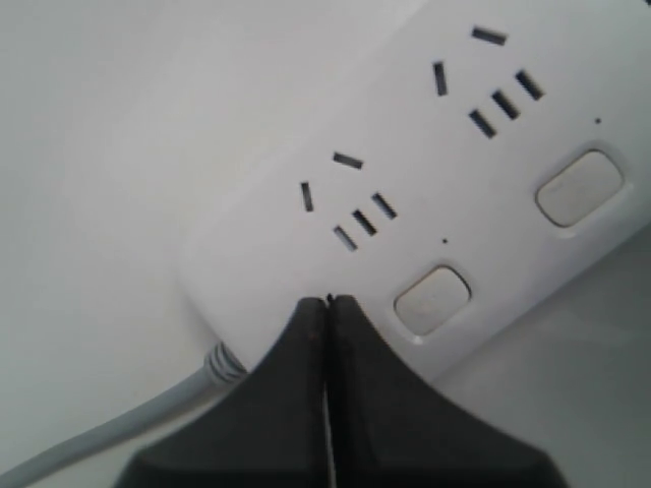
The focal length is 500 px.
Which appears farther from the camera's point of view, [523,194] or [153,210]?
[153,210]

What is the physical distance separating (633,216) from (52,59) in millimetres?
162

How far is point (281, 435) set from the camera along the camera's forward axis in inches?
2.42

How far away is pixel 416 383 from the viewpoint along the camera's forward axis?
0.260 feet

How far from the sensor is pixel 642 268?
0.436ft

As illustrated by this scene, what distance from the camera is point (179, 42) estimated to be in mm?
146

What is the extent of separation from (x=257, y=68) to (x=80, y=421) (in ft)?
0.416

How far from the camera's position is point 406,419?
0.067 metres

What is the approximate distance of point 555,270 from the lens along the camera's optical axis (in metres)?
0.112

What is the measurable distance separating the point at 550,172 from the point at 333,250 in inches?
1.99

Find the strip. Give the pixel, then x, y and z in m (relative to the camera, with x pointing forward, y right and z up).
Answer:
[407, 133], at (0.111, 0.019, 0.020)

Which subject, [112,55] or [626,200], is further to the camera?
[112,55]

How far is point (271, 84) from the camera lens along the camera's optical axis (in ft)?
0.468

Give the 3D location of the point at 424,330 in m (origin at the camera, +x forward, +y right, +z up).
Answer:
(0.117, 0.024, -0.026)

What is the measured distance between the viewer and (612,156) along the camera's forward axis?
10.7 cm

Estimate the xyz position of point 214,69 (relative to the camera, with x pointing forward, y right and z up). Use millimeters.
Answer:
(145, -32, 44)

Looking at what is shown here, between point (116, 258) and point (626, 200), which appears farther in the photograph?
point (116, 258)

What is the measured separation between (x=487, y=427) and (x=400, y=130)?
66 mm
